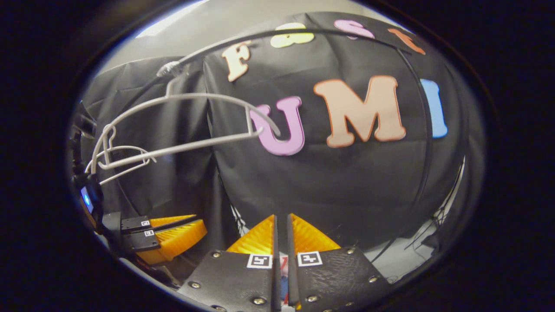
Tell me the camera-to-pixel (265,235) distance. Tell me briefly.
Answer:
The depth is 9.7 cm.
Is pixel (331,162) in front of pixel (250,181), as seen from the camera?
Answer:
yes
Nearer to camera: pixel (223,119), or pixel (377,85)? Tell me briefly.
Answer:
pixel (377,85)
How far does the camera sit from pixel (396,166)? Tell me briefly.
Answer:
Looks like 41.1 cm.
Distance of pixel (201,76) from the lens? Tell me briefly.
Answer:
I'd estimate 71.8 cm.
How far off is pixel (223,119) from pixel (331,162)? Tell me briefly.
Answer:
About 64.9 cm apart.
